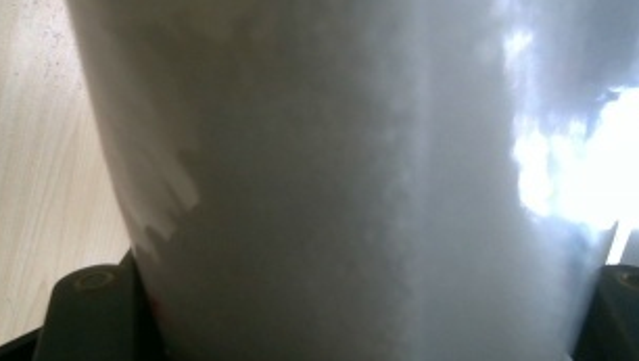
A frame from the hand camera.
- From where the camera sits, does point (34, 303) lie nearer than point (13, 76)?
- no
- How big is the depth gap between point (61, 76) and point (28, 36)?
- 31mm
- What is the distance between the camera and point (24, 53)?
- 191mm
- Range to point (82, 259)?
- 285mm
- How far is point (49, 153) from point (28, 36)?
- 62mm
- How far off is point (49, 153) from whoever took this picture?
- 225mm
